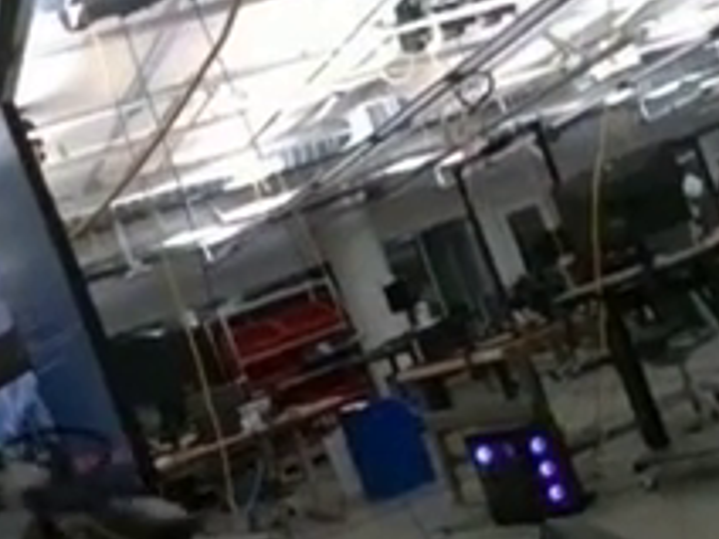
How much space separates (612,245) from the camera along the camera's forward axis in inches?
202.68

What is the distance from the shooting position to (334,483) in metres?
6.159

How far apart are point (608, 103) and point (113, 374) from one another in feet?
16.632

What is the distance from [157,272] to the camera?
17.166 ft

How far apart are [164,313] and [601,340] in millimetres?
2088

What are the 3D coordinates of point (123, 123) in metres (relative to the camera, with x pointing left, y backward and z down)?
(1.106, -5.123, -0.678)

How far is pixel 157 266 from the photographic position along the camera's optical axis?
17.174 ft

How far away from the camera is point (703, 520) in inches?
174.77

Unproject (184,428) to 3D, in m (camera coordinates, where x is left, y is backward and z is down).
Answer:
(0.853, -5.274, 0.776)

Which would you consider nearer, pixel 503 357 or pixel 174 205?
pixel 174 205

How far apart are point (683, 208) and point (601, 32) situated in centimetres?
114.9

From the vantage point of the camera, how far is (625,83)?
19.413 ft

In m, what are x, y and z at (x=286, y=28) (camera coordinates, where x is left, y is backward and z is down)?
(0.367, -5.393, -1.138)

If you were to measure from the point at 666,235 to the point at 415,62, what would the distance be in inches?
57.02

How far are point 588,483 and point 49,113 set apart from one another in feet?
10.143

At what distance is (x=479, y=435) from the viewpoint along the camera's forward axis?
547.0 centimetres

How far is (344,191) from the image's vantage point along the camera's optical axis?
5566 mm

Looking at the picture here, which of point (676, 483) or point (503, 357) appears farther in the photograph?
point (503, 357)

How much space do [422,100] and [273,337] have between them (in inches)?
53.30

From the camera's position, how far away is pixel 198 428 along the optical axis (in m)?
5.301
